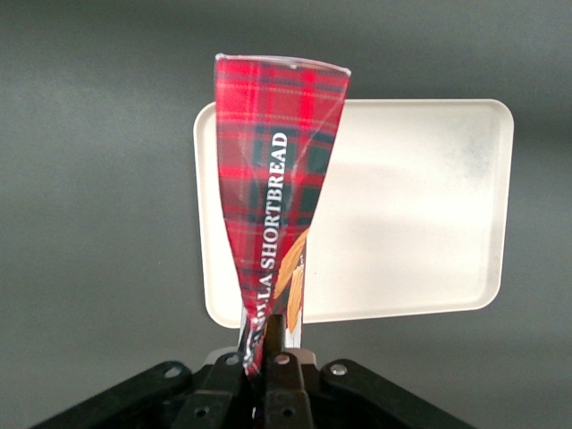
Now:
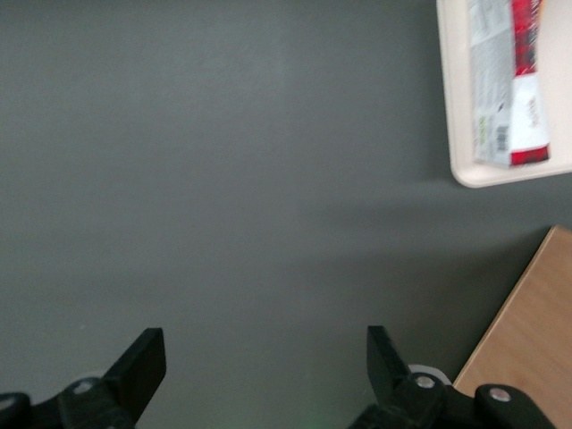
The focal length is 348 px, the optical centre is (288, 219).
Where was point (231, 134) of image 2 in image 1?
out of view
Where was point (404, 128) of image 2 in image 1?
[157, 256]
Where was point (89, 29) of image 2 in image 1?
out of view
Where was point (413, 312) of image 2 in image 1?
out of view
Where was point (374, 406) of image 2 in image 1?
on the gripper
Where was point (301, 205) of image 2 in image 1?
[29, 328]
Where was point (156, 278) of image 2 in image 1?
out of view
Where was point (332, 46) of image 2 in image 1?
[75, 156]
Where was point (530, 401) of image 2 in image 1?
on the gripper
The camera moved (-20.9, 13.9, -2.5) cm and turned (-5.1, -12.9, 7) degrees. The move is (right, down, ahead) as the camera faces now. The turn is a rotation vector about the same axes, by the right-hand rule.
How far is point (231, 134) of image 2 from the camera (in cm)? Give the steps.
Same point in image 1: out of view, so can't triangulate
Depth by eye ≈ 47.9 cm
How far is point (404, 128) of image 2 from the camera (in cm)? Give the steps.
Same point in image 1: (157, 256)
Lens distortion: small
Without the rotation = (157, 256) rotated by (5.1, 12.9, -7) degrees = (244, 234)
Disparity in x = 244 - 404 = -160 px
Pixels from centre = 244 - 288 = -44 px
Depth = (focal length · move right - pixels from centre · move ahead) / disparity = (348 · (-20.9) - (-44) · (-2.5)) / (-160) = (-7273.2 - 110) / (-160) = -7383.2 / (-160) = 46.1 cm
